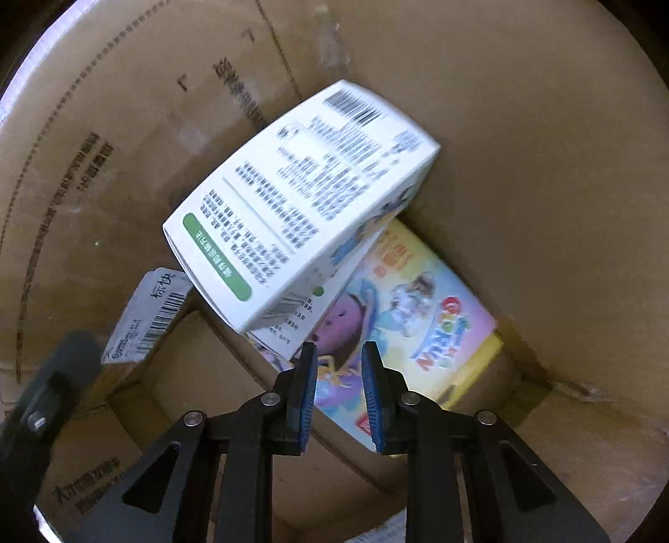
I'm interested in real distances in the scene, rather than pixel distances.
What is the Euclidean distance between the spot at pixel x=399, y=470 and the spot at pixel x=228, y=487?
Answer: 10.2 in
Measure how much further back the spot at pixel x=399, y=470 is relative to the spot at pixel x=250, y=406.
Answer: 5.8 in
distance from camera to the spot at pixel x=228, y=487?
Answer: 1.6 in
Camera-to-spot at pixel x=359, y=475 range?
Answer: 8.6 in
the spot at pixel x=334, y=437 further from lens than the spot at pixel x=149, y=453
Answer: yes
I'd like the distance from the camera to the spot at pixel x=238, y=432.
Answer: 2.3 in
